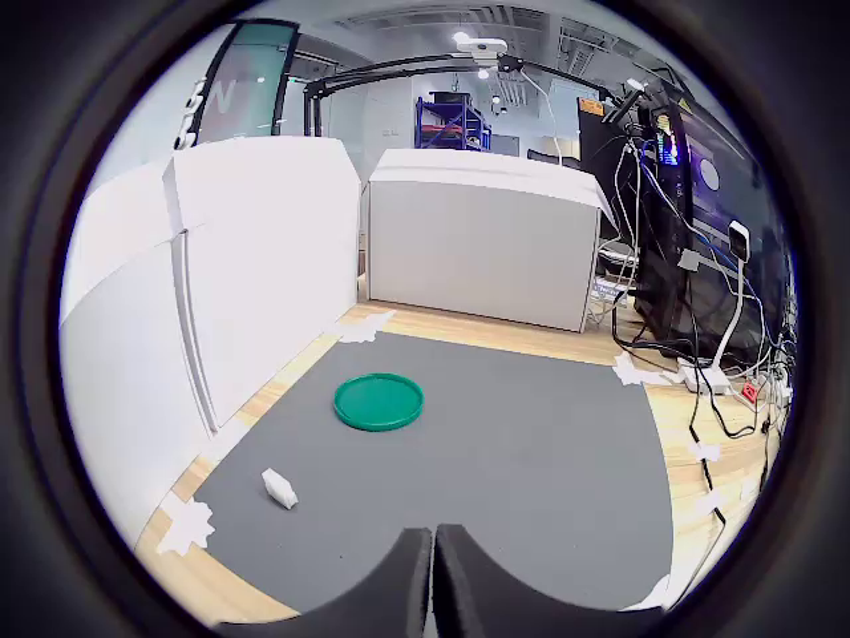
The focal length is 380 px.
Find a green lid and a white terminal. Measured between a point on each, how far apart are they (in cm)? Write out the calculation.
Green lid: at (379, 400), depth ≈ 35.7 cm
White terminal: at (280, 488), depth ≈ 22.2 cm
Gap across the image ≈ 7.3 cm
Depth gap = 35.7 - 22.2 = 13.5 cm
Distance = √(gap across the image² + depth gap²) = √(7.3² + 13.5²) = 15.3 cm
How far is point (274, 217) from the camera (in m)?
0.335
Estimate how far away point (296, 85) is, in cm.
257.7
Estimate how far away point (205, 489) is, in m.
0.217
